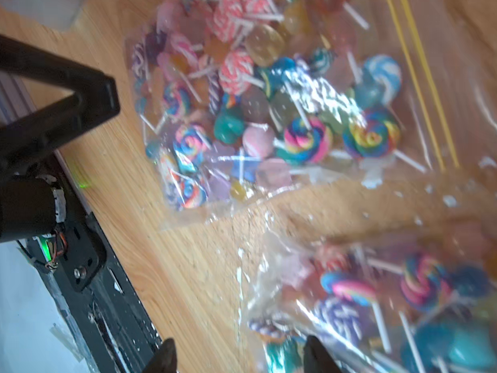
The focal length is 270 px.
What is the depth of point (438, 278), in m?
0.129
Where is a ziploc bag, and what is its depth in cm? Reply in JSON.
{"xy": [304, 74], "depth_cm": 15.7}
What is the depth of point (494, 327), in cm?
11.9
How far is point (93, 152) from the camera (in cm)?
28.5
